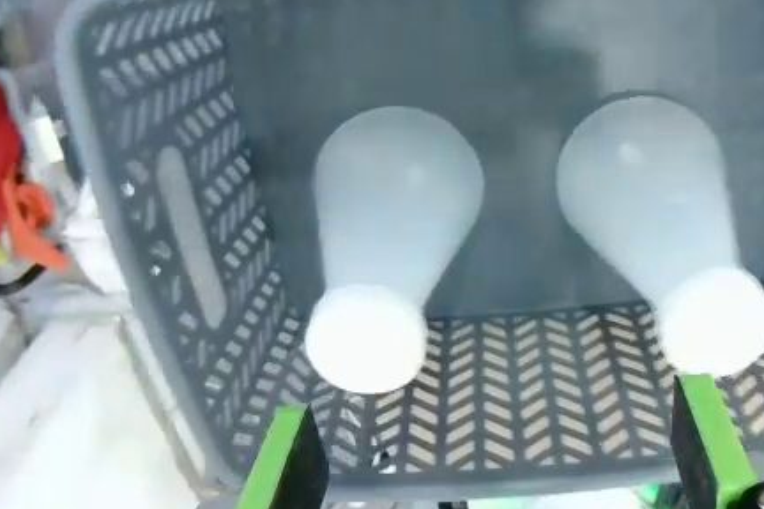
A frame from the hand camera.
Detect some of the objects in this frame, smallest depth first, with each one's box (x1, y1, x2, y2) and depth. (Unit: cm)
1. white plastic bottle: [304, 106, 485, 394], 26.0 cm
2. orange cloth: [2, 175, 69, 272], 113.0 cm

